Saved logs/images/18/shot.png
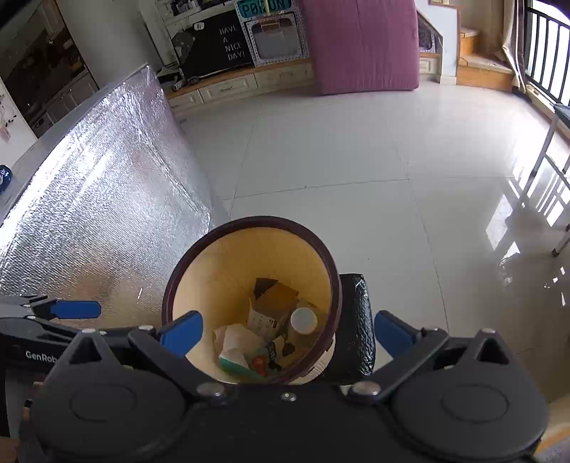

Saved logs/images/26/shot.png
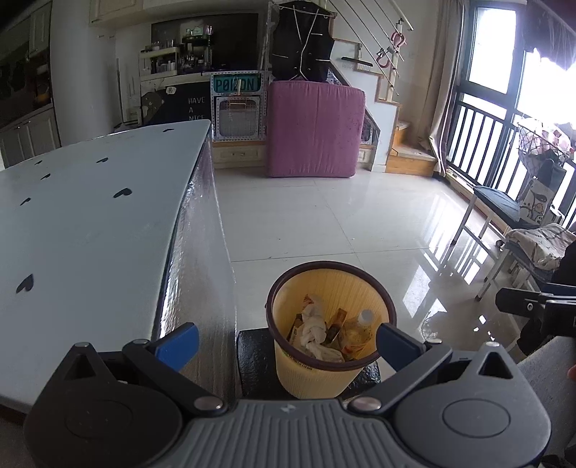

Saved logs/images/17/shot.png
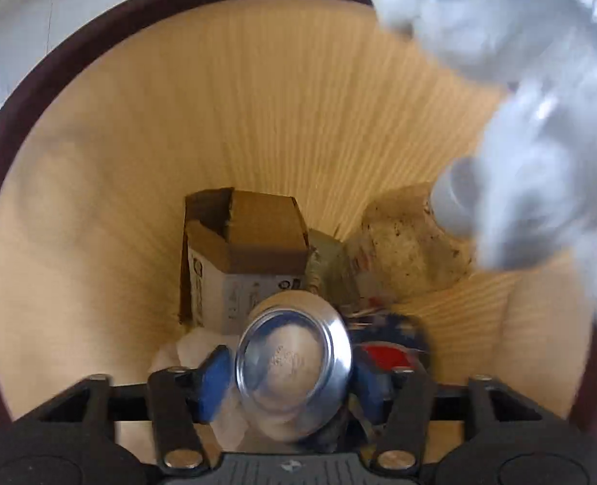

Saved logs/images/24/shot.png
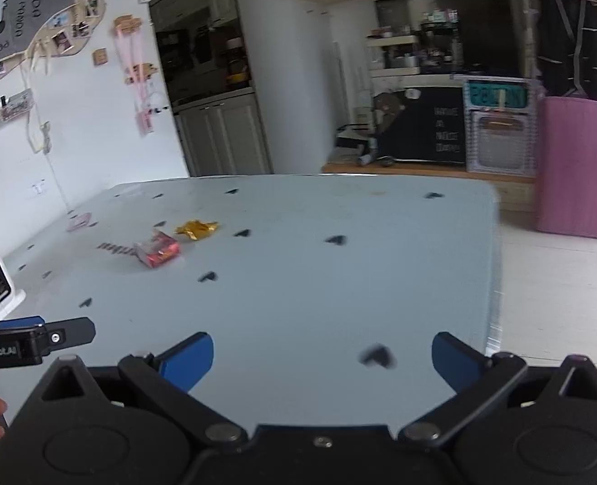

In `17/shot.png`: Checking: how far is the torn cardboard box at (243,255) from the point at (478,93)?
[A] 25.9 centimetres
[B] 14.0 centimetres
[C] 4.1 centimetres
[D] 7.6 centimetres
[B]
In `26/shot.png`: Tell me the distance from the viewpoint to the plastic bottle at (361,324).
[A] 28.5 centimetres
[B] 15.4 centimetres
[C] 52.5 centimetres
[C]
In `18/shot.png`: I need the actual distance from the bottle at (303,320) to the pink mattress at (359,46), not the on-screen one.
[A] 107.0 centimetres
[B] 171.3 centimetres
[B]
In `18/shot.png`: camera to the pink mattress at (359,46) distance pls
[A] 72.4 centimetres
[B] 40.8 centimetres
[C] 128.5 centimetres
[C]
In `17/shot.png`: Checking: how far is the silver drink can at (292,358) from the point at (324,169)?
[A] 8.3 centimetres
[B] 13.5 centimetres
[B]
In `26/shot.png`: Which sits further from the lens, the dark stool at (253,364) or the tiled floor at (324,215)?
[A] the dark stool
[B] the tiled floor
[B]
